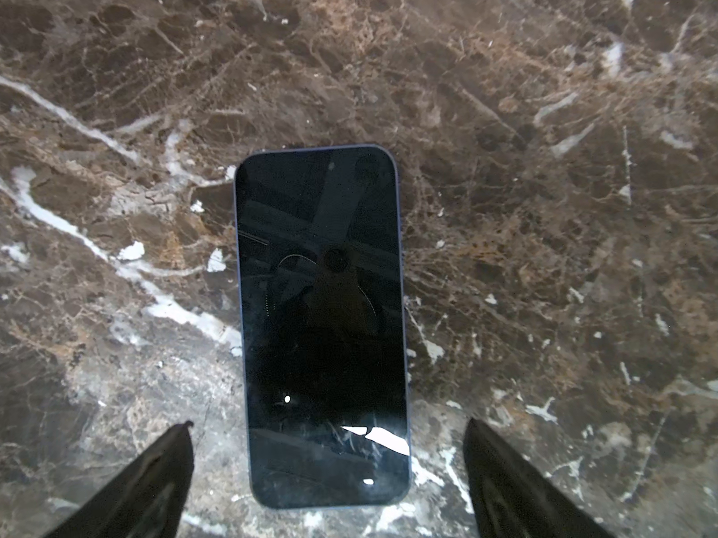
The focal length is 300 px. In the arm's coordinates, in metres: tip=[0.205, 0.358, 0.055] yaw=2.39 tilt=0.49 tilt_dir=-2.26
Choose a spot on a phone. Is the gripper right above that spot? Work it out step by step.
Phone: at (321, 326)
Spot straight below the gripper: (329, 388)
Error right in the image ≈ -0.003 m
Error up in the image ≈ 0.026 m
Image right, in the arm's axes = (cos(yaw), sin(yaw)) = (cos(2.39), sin(2.39)) = (-0.731, 0.683)
Image up, in the arm's axes = (-sin(yaw), cos(yaw)) = (-0.683, -0.731)
Move = error right × image right + error up × image up = -0.003 × (-0.731, 0.683) + 0.026 × (-0.683, -0.731) = (-0.016, -0.021) m
Target = tip + move = (0.205, 0.358) + (-0.016, -0.021) = (0.189, 0.337) m
Length of the move = √((-0.016)² + (-0.021)²) = 0.026 m
Lined up (within 0.02 m)? 0.026 ≥ 0.02, so no
